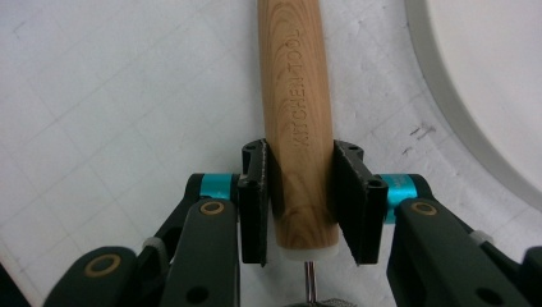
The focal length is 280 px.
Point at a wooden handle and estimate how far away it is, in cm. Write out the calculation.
Position in the image: (292, 53)
Endpoints: (266, 126), (330, 121)
Apparent size = √((330 − 266)² + (126 − 121)²) = 64 px
Real size ≈ 2.2 cm
Distance from the camera = focal length × real size / apparent size = 280 × 2.2 / 64 = 9.6 cm
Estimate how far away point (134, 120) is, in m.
0.111
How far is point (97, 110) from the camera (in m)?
0.111
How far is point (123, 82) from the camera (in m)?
0.111
